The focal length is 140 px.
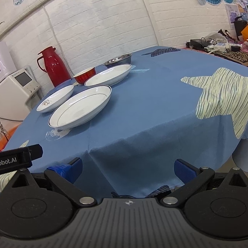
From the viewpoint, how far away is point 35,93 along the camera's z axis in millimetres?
878

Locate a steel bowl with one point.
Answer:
(118, 59)

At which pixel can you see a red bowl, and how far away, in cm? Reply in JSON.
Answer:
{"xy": [84, 75], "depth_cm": 55.6}

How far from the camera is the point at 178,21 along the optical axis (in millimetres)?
831

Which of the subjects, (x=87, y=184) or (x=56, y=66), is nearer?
(x=87, y=184)

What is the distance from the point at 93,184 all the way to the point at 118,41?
94.9 cm

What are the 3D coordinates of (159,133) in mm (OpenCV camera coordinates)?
(55, 14, 216)

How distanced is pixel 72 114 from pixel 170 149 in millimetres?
256

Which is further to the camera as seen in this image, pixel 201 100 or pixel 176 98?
pixel 176 98

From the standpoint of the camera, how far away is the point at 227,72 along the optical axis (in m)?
0.28

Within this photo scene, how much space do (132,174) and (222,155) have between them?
19.8 centimetres

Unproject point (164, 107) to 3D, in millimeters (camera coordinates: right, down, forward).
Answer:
(73, -31, 250)

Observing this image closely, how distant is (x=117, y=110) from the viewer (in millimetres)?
300

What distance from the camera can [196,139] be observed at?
22.5 centimetres

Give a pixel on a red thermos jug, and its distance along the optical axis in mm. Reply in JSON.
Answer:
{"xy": [52, 65], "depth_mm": 806}

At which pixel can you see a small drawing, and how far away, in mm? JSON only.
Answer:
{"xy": [46, 103], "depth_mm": 553}

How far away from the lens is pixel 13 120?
81.1 cm

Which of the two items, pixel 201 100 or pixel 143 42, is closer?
pixel 201 100

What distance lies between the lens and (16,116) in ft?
2.62

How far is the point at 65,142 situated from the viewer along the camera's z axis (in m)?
0.28

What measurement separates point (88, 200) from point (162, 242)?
37 mm
